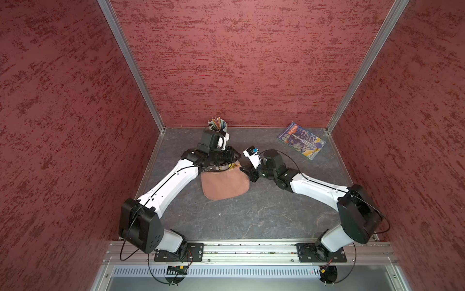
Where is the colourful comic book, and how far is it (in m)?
(293, 135), 1.186 m
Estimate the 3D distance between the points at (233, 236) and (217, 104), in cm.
75.1
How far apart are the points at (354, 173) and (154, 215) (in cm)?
105.6
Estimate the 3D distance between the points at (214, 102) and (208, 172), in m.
0.45
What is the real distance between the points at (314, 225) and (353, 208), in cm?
45.2
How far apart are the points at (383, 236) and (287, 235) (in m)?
0.45
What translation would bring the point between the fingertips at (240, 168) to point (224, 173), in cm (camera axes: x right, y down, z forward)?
-8.3, 3.0, 3.2
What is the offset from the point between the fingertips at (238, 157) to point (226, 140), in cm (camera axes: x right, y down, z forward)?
-5.2, -7.5, -4.6
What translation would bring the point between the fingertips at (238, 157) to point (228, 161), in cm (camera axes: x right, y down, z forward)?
-4.0, 0.9, -9.8
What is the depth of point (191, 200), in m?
0.90
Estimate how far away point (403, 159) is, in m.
0.72
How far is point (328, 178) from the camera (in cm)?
99.8
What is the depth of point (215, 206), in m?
0.89
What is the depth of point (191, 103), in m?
1.11
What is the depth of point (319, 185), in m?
0.54
